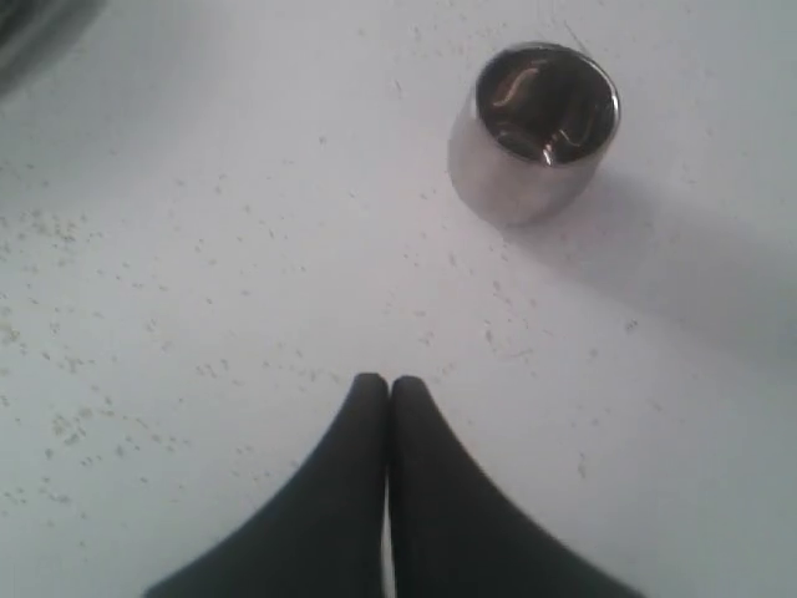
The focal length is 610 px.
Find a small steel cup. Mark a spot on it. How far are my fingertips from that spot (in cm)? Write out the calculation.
Where the fingertips would meet: pixel (394, 434), depth: about 12.0 cm
Small steel cup: pixel (538, 121), depth: about 33.0 cm
Ahead = object depth - fingertip depth = 33.0 - 12.0 = 21.0 cm
Right of the fingertips: about 7.6 cm
Down from the fingertips: about -11.2 cm
Straight-line distance = sqrt(ahead^2 + right^2 + down^2) = sqrt(21.0^2 + 7.6^2 + (-11.2)^2) = 25.0 cm
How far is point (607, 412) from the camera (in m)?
0.311
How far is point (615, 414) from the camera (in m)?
0.311
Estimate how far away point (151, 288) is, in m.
0.326
